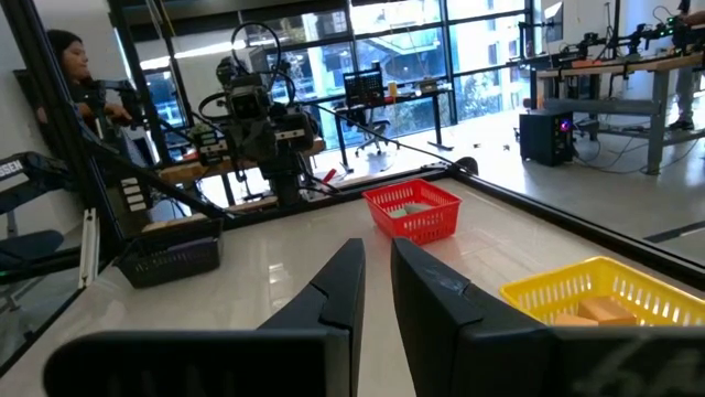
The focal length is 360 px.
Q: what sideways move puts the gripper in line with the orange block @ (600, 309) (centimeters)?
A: 19.6 right
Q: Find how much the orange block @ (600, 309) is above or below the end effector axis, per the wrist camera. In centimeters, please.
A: 13.5 down
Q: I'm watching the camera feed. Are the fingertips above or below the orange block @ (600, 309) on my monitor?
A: above
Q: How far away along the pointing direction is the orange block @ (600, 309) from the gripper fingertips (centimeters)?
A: 14.5
